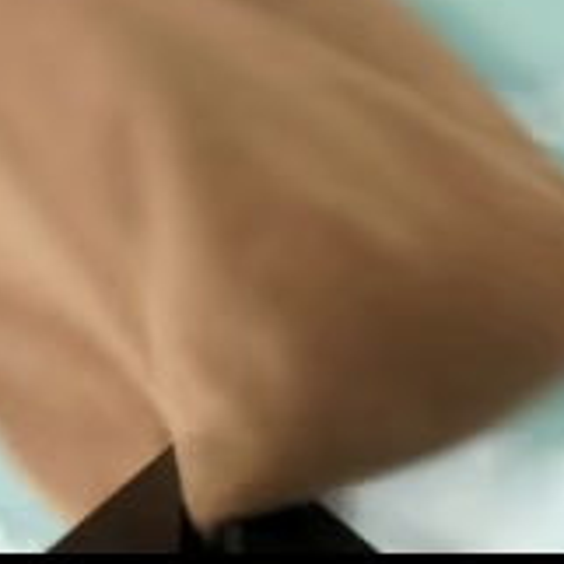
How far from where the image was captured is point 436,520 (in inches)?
7.28

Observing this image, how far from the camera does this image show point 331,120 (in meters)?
0.158

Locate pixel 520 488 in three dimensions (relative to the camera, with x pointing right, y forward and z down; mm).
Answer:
(48, 166, 42)

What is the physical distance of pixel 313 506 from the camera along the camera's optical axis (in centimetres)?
15.2

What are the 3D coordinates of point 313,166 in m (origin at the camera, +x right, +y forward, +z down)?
(0.006, 0.161, -0.023)

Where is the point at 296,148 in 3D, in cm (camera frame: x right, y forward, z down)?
(0.3, 16.2, -2.7)

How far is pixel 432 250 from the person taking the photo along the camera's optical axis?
154mm

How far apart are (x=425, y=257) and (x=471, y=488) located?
0.179 ft

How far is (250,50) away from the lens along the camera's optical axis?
0.531ft

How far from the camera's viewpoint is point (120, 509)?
14.4cm

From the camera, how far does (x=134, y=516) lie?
141 mm

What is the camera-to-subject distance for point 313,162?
161 mm

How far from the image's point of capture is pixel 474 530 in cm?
17.7
